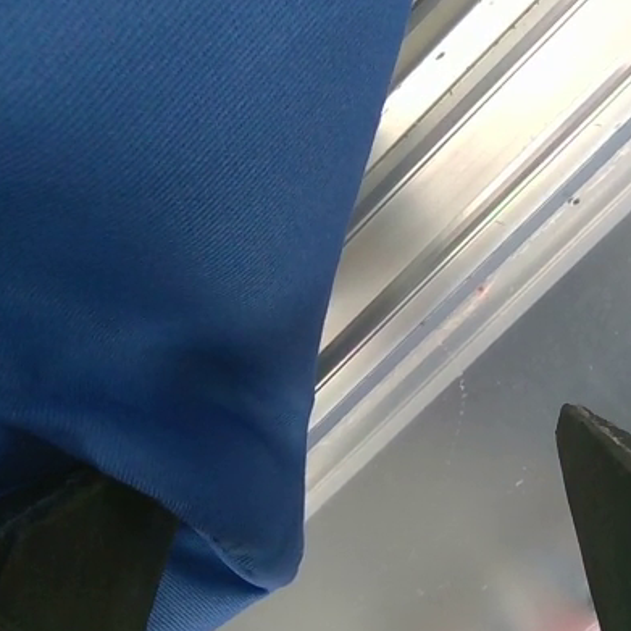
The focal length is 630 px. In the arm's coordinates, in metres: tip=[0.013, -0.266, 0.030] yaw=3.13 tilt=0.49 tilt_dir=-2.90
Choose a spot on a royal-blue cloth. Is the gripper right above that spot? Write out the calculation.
Royal-blue cloth: pixel (55, 315)
Where the gripper would land: (335, 348)
Error right in the image ≈ -0.053 m
Error up in the image ≈ 0.049 m
Image right, in the arm's axes = (cos(yaw), sin(yaw)) = (cos(3.13), sin(3.13)) = (-1.000, 0.012)
Image up, in the arm's axes = (-sin(yaw), cos(yaw)) = (-0.012, -1.000)
Move = error right × image right + error up × image up = -0.053 × (-1.000, 0.012) + 0.049 × (-0.012, -1.000) = (0.052, -0.050) m
New position = tip + move = (0.013, -0.266) + (0.052, -0.050) = (0.065, -0.316) m
Distance to move = √(0.052² + (-0.050)²) = 0.072 m
Lined up (within 0.02 m)? 0.072 ≥ 0.02, so no
